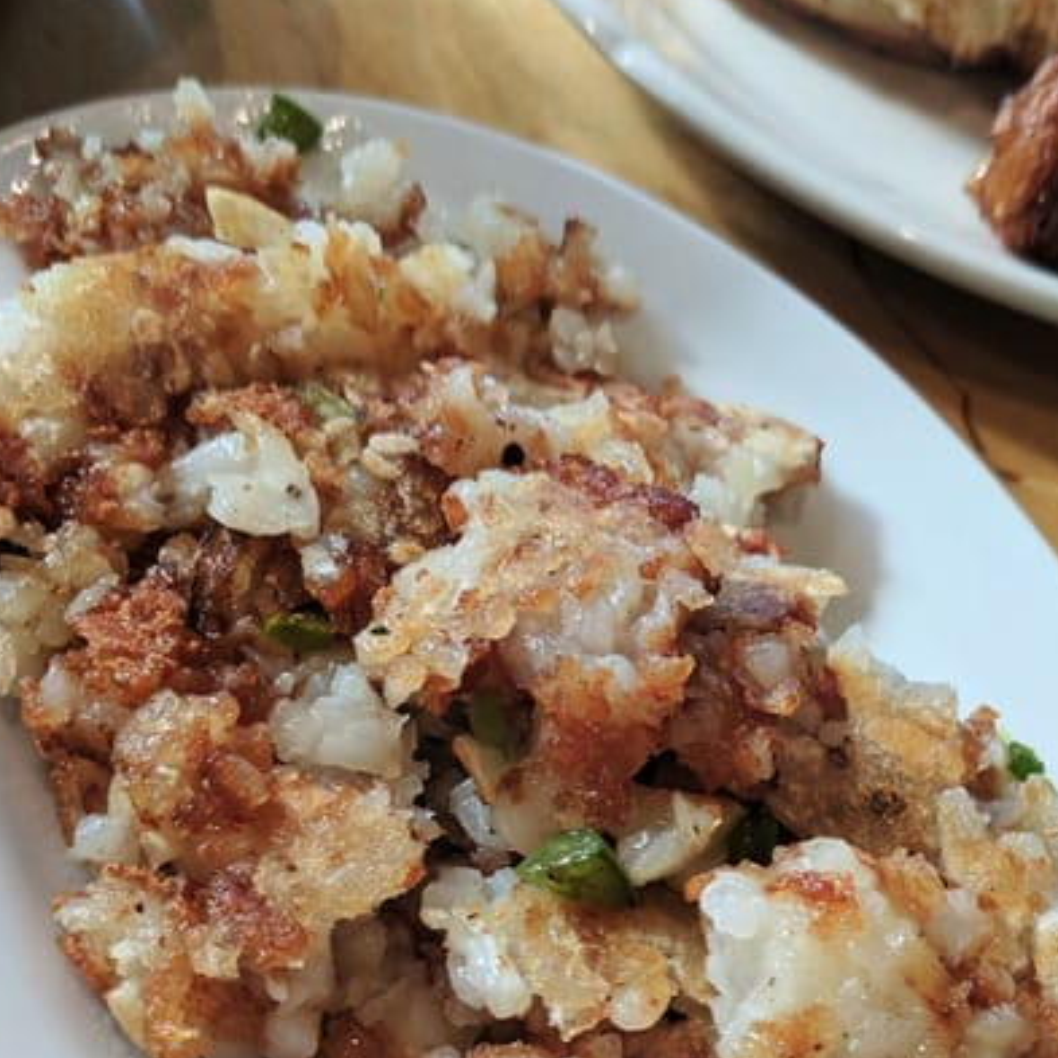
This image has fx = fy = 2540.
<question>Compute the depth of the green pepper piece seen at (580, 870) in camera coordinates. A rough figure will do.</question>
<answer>37 cm</answer>
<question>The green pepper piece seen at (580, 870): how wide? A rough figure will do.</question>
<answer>1 cm</answer>
